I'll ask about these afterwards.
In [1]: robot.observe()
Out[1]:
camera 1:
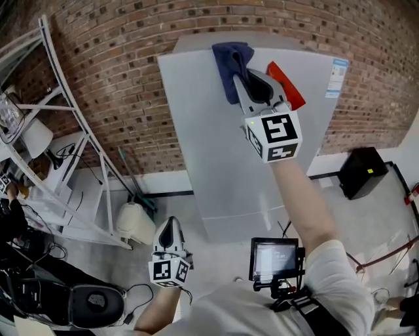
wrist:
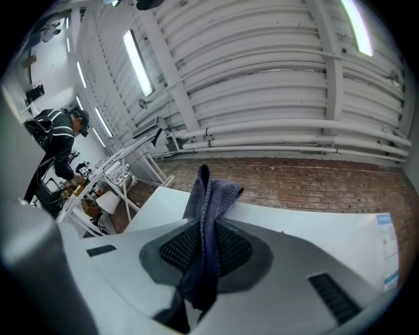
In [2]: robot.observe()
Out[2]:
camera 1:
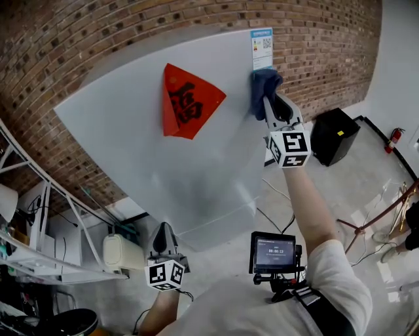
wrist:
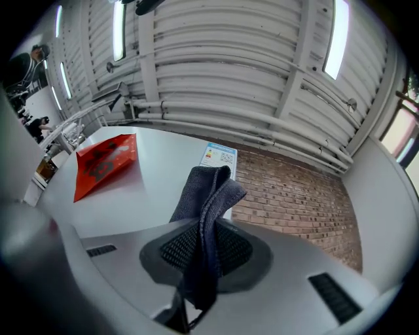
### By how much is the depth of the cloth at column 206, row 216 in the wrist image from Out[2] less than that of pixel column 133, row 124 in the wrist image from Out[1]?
2097 millimetres

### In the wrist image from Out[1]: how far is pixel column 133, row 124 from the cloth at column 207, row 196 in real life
3186 millimetres

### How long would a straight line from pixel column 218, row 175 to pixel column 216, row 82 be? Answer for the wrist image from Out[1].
1226 millimetres

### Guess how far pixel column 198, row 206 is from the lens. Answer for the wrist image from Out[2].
111 millimetres

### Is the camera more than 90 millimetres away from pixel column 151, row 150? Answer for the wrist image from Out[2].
yes

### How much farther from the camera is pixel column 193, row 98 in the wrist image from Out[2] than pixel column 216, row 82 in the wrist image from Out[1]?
271 millimetres

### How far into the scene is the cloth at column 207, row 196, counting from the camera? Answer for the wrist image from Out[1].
109 millimetres

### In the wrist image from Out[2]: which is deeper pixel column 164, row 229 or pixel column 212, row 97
pixel column 212, row 97

